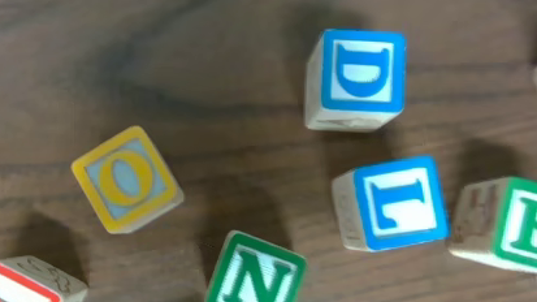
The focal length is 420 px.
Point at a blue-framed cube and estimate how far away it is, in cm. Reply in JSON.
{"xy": [392, 215], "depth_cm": 14.9}
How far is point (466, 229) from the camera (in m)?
0.168
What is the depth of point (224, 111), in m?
0.182
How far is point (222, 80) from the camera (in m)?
0.182
